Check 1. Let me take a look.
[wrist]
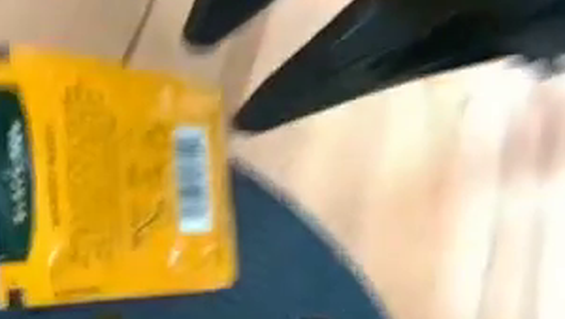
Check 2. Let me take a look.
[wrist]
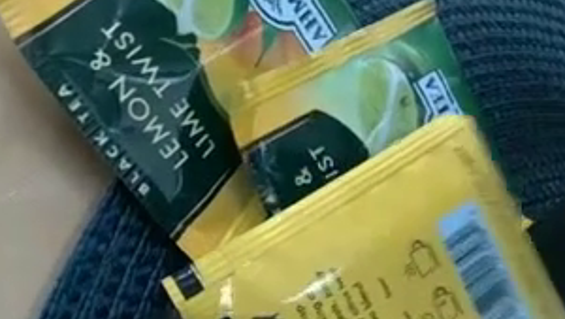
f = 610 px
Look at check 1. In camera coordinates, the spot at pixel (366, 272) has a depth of 0.251 m.
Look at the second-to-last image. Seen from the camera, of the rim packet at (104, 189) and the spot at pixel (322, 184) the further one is the spot at pixel (322, 184).
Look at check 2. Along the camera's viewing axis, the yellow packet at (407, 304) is 0.122 m out.
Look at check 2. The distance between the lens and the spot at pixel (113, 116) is 0.103 m.
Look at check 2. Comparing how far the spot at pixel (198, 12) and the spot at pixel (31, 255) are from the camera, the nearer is the spot at pixel (31, 255).
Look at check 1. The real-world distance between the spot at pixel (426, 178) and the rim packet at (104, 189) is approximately 0.181 m.
